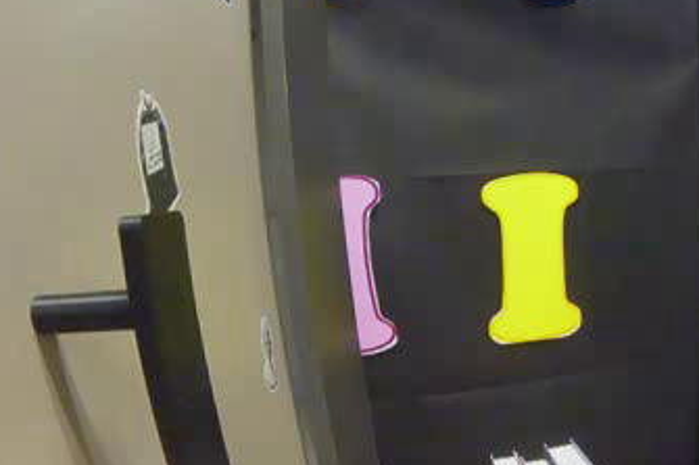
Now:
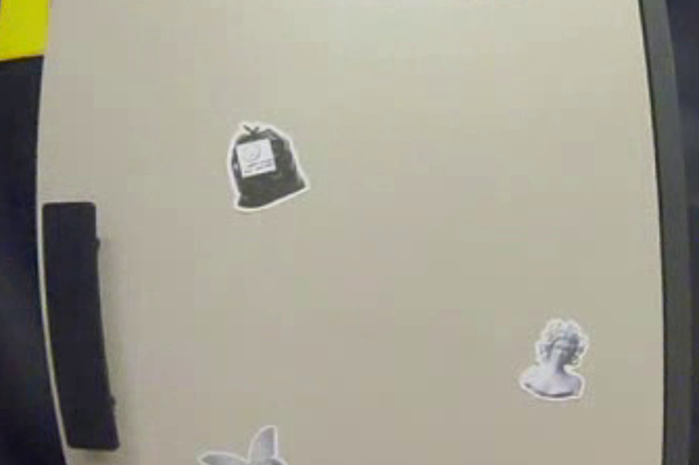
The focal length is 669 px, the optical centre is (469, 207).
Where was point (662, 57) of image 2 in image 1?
[273, 75]
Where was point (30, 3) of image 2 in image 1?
out of view
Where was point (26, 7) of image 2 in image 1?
out of view
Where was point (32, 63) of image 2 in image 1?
out of view
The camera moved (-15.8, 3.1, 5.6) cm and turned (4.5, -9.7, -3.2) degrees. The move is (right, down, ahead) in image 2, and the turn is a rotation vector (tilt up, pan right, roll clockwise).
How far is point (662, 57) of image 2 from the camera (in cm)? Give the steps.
Match in image 1: (273, 75)
Lens distortion: too large to triangulate
Depth ~ 36.2 cm
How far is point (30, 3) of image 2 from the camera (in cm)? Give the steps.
Match in image 1: out of view, so can't triangulate
Depth ~ 90.0 cm
